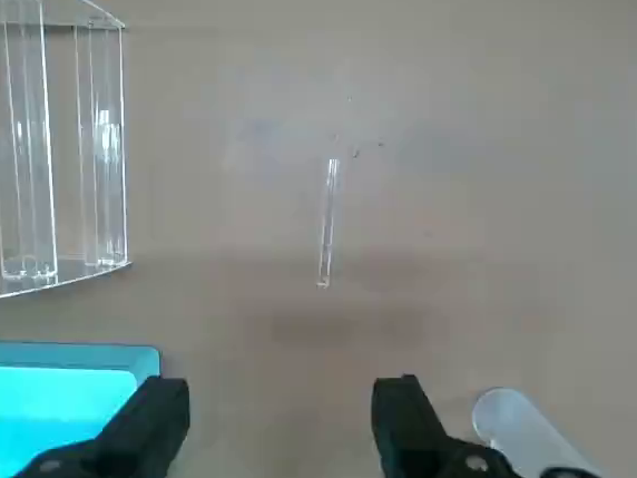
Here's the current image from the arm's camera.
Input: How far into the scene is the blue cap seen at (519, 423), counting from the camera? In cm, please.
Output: 52.0
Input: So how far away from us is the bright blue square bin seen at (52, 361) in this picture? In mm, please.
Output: 555
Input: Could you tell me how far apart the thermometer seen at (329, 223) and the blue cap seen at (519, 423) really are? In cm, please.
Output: 34.4
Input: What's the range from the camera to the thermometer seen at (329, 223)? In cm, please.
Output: 58.6
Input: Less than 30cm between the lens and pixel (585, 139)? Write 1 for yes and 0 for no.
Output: 0
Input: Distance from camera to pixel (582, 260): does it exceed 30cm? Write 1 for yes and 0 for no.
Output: 1
